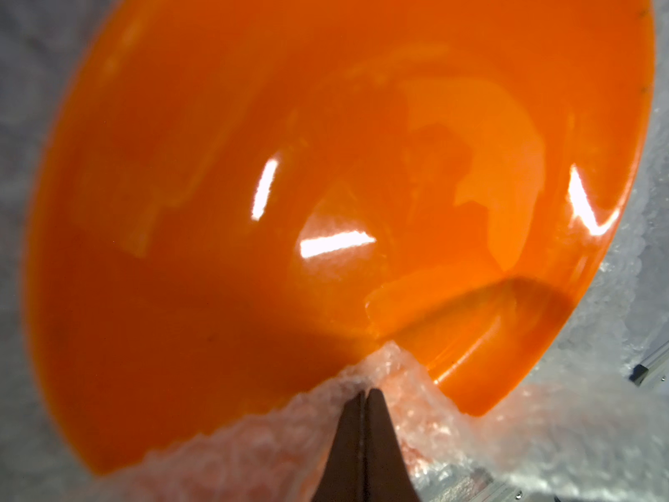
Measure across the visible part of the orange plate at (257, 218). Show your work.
Physical size: about 17.5 cm
Opposite edges: (29, 236), (612, 236)
Size in the image = 612 - 29 = 583 px
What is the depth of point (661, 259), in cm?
20.7
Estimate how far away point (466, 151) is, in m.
0.076
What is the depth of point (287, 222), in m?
0.065
